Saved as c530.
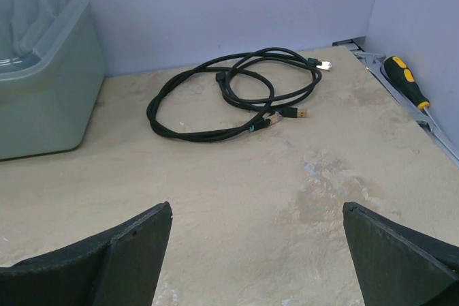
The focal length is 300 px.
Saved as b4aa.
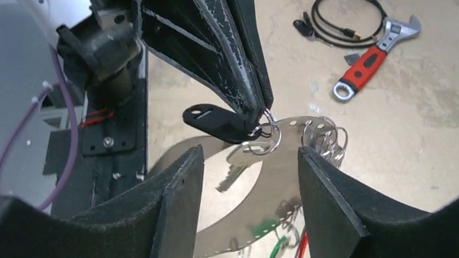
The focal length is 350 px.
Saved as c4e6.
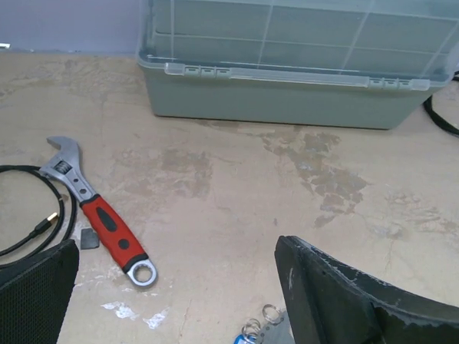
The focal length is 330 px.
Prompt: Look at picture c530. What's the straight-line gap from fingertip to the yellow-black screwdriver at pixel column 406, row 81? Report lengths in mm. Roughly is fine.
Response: approx. 383 mm

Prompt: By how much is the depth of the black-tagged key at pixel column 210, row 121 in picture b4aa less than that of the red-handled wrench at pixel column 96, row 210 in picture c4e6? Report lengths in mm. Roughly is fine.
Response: 222 mm

